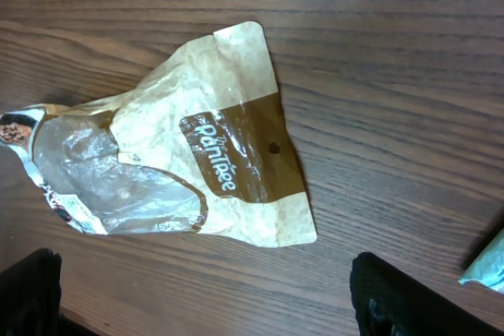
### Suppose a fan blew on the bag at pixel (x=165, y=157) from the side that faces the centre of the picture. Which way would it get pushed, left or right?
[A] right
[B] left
[B] left

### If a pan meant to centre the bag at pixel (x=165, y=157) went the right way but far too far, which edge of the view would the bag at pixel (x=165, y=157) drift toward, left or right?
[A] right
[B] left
[A] right

